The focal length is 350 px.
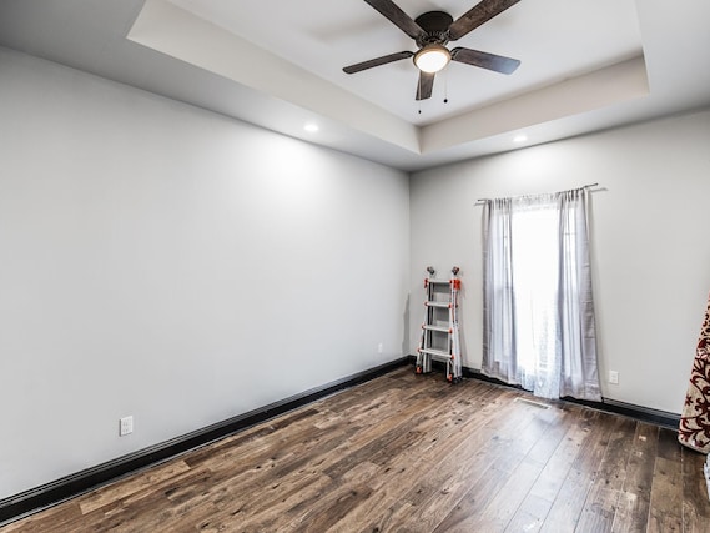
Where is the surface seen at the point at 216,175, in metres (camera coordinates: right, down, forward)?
(-1.14, -0.76, 2.99)

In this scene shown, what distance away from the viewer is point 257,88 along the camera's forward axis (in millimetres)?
2595

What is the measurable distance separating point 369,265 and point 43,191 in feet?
9.88

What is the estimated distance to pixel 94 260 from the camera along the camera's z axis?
240cm

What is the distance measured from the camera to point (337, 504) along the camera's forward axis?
211 cm

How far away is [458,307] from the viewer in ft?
14.4

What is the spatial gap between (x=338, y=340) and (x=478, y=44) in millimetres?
3043

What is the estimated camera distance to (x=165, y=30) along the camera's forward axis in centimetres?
218

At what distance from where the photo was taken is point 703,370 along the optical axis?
2534 millimetres

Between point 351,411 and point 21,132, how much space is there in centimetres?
317

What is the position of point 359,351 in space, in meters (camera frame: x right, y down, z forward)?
(0.07, 1.02, 4.21)

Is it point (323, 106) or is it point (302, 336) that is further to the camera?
point (302, 336)

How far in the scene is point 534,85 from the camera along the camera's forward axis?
9.96ft

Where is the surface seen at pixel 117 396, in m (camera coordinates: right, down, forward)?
(-1.61, 0.88, 2.48)

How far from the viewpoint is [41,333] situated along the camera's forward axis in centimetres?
222

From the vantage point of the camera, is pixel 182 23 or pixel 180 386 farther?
pixel 180 386

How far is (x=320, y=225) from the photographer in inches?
149

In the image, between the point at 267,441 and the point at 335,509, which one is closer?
the point at 335,509

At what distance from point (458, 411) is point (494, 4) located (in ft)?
10.5

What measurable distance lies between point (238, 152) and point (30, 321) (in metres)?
1.86

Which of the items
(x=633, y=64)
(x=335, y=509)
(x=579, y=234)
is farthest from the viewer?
(x=579, y=234)

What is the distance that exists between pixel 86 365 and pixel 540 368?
12.8 ft

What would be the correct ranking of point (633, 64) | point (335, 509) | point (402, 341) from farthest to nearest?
point (402, 341) > point (633, 64) > point (335, 509)
